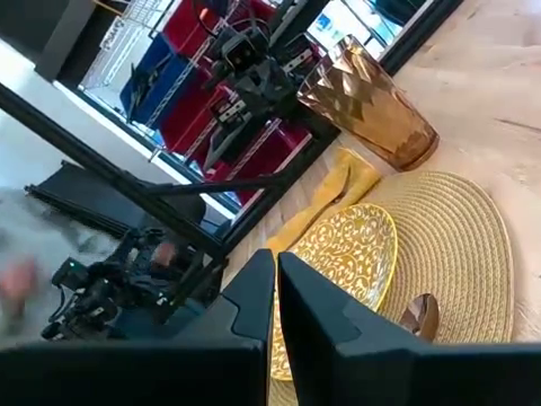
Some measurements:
Identify the one closer to the camera: pixel (538, 155) or pixel (419, 199).
pixel (538, 155)

Pixel (398, 206) is how far from the camera (cm)? Just the number.
41.0

Pixel (14, 132) is how far from the camera (cm)? Just the number.
244.2

Is pixel (338, 336) further back in the scene than pixel (391, 45)? Write 1 for yes and 0 for no.
0

How far apart are pixel (419, 199) and pixel (338, 336) in real space, point to point (cm)? Just the number.
35.9

I'd like to know the distance between pixel (494, 272) and pixel (538, 155). (Unit: cm) Just the number.
10.7

Compute the norm of the vector from pixel (391, 45) to pixel (398, 206). (Unit: cm) Just the number.
43.7

Give the depth of pixel (494, 272) relative to the camera. (Unit: cm) Just the number.
27.1

